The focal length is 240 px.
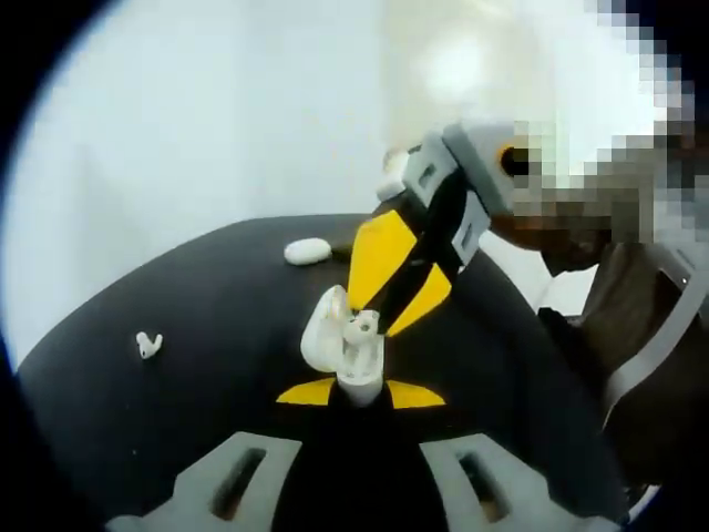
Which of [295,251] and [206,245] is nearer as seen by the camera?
[295,251]

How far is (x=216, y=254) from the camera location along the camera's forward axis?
1.239ft

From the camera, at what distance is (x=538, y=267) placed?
1.971 ft

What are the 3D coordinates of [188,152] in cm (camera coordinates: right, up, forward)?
(-46.8, 32.4, 44.1)

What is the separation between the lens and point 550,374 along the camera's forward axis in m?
0.110

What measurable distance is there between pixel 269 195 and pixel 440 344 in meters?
0.707

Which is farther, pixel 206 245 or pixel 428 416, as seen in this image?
pixel 206 245

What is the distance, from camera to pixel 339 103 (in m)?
0.548

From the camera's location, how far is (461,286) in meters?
0.237

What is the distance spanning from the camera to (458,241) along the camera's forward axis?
136 millimetres

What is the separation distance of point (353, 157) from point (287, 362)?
614 millimetres

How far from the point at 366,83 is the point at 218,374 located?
729 millimetres

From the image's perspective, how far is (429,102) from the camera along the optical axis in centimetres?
51.7

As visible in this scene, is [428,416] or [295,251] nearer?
[428,416]

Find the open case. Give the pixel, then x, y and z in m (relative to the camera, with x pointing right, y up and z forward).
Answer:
[343,353], at (-0.008, -0.035, 0.098)

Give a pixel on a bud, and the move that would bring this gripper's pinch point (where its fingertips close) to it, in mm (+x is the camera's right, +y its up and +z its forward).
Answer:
(361, 325), offset (2, 28, -24)

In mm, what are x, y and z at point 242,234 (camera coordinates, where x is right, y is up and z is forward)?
(-293, 93, 513)

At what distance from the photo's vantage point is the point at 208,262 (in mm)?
339

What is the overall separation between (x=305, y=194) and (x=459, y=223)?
62.4 centimetres
